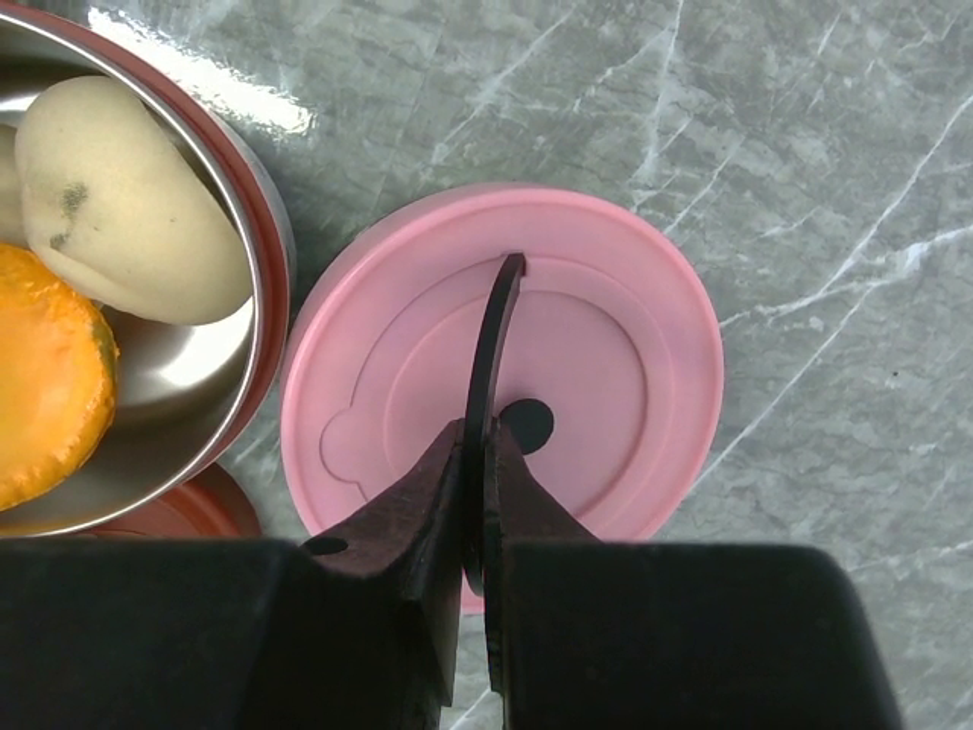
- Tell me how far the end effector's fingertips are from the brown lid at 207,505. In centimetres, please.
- 11 cm
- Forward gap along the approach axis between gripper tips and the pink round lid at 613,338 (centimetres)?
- 2 cm
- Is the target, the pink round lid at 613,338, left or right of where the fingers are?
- right
